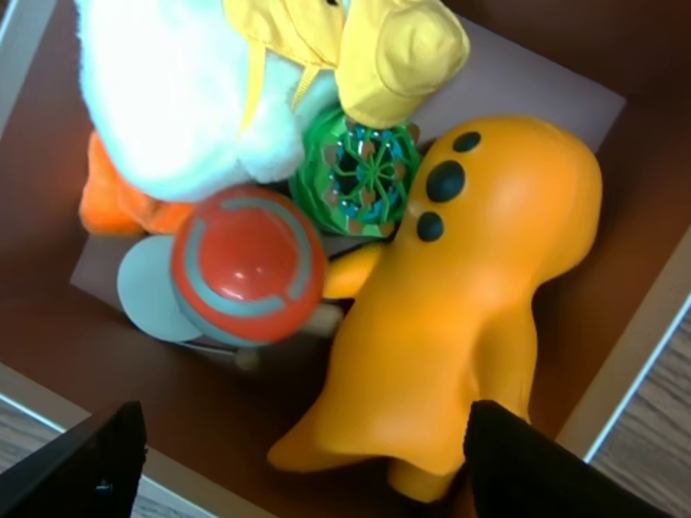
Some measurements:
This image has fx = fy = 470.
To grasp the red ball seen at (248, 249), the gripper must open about 2 inches.
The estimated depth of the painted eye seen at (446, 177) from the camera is 6 inches.
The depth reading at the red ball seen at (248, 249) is 6 inches.
